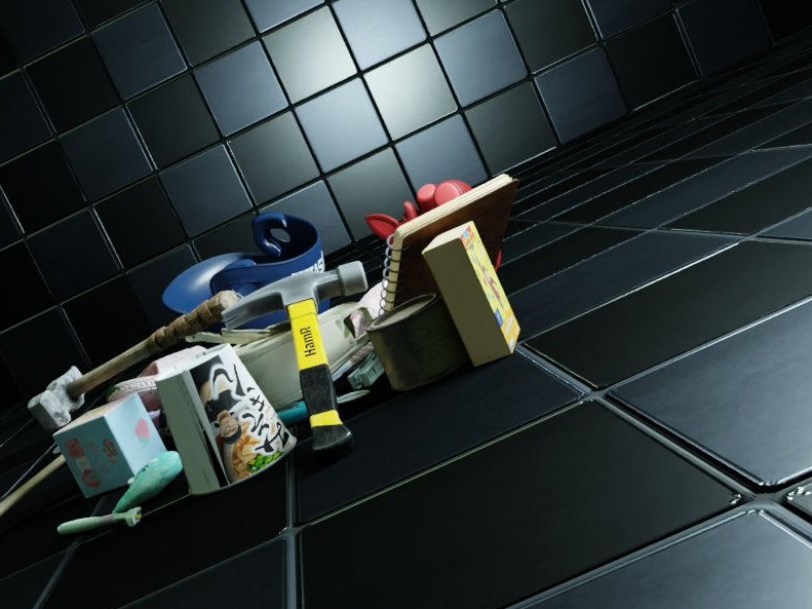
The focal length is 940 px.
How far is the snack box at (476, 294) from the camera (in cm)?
95.7
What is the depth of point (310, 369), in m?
0.962
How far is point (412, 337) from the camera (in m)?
0.953
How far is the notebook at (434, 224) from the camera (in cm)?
108.8
